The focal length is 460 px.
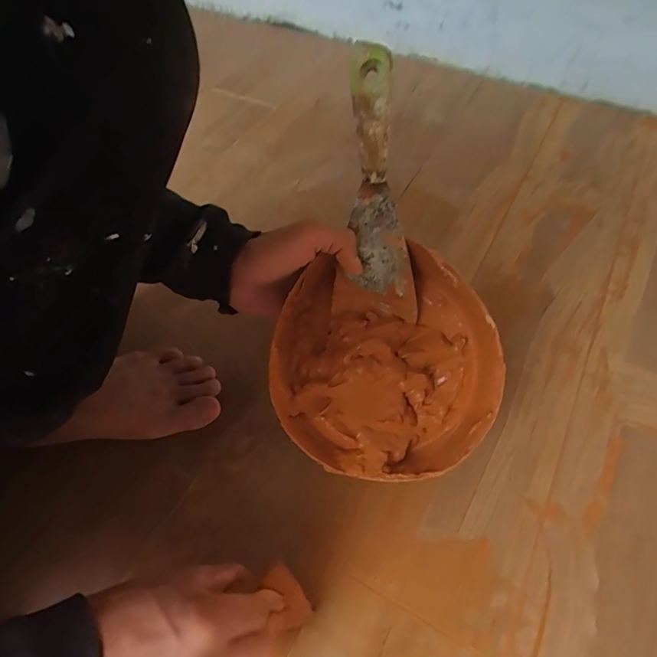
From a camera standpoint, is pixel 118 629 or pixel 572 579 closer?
pixel 118 629

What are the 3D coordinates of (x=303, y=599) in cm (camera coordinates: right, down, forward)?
(-2.0, 21.9, 37.1)

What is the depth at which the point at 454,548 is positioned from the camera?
0.408 m

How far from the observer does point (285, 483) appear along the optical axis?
44.2 cm

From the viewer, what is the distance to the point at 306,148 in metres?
0.912

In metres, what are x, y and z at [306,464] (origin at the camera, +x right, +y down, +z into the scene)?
(-0.022, 0.135, 0.455)

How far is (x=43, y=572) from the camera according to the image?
0.365 meters

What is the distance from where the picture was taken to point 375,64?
319 millimetres

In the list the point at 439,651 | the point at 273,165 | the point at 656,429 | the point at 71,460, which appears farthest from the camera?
the point at 273,165

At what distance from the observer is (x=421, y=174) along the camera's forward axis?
2.396ft

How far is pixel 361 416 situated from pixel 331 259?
127mm

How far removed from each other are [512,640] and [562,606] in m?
0.053

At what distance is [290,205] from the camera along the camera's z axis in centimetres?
67.4

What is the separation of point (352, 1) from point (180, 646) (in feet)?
3.690

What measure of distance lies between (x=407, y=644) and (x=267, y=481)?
7.03 inches

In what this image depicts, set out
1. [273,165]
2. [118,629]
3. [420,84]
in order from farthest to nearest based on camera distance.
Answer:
[420,84] → [273,165] → [118,629]

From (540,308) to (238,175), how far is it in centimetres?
47.0

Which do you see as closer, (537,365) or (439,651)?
(439,651)

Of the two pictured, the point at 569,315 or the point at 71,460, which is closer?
the point at 71,460

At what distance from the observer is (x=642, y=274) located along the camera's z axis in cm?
59.6

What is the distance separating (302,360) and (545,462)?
0.267m

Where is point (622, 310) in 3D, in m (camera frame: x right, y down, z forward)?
(0.364, -0.022, 0.568)

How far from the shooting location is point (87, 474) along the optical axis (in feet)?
1.358
